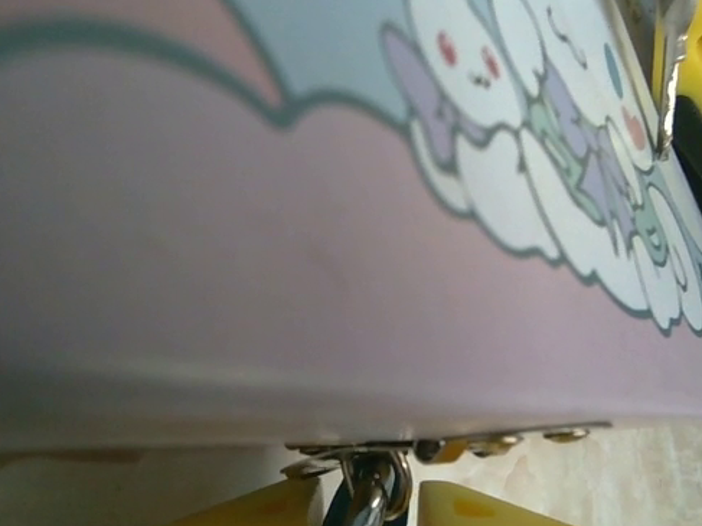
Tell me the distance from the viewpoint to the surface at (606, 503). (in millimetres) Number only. 222
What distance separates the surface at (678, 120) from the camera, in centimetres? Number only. 9.6
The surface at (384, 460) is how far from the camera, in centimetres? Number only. 7.8
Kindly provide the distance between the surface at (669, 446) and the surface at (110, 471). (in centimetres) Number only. 32.1
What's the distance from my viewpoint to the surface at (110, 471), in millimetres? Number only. 85
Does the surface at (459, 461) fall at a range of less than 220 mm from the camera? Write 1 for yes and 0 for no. 1
